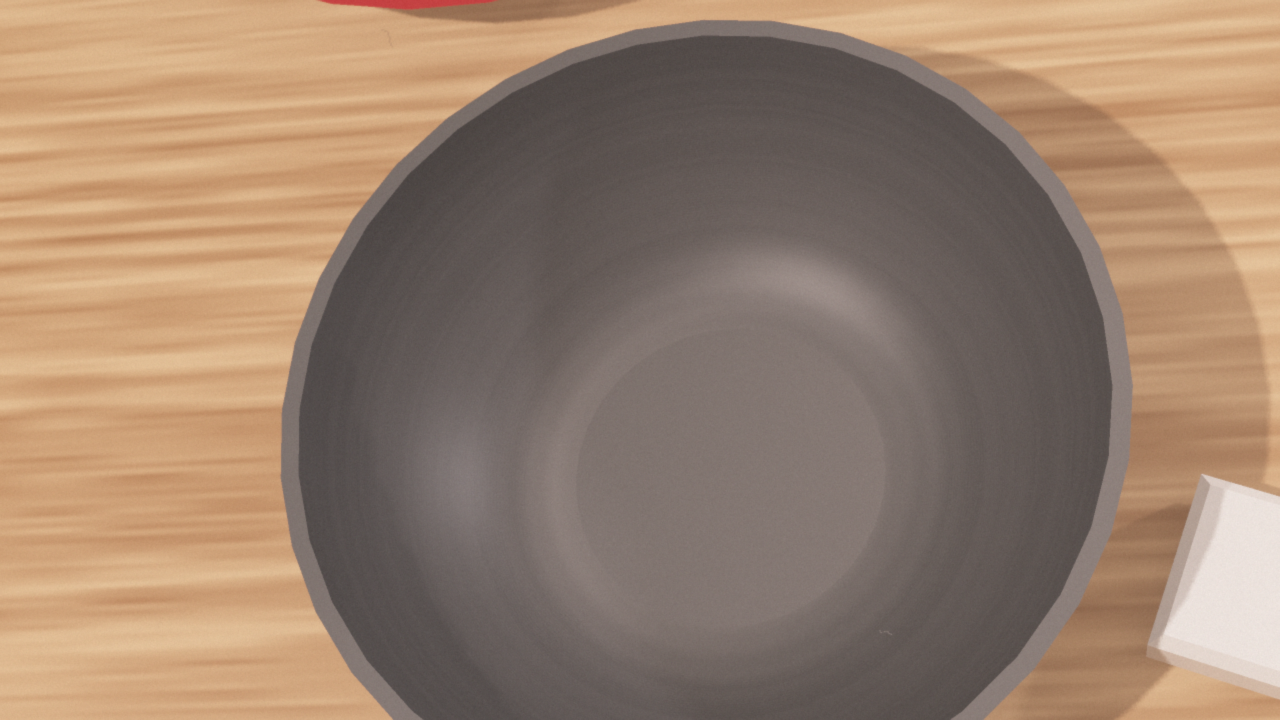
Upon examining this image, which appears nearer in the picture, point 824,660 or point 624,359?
point 824,660

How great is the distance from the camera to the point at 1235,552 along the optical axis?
34.3 cm

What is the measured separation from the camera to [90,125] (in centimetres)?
42.9

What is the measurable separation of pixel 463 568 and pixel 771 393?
2.42 inches

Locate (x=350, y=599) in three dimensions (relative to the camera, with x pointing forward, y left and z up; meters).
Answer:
(0.342, 0.046, -0.038)

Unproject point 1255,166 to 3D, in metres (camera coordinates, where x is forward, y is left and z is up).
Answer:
(0.379, -0.108, 0.034)

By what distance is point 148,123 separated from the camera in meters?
0.426

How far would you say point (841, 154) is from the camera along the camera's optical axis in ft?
1.212

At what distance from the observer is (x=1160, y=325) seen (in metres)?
0.372

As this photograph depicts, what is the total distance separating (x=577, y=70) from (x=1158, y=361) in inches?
4.37

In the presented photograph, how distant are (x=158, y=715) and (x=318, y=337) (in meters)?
0.079

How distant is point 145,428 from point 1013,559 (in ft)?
0.539

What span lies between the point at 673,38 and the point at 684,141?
22 mm

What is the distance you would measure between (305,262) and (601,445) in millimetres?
72

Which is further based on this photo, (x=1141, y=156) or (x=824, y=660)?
(x=1141, y=156)

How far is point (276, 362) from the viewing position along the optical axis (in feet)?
1.319

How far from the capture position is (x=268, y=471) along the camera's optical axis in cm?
39.4

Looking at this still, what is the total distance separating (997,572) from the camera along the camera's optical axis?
1.128 ft

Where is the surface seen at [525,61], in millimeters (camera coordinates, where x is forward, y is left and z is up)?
(415, 22, 57)

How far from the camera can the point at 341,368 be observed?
1.181 feet
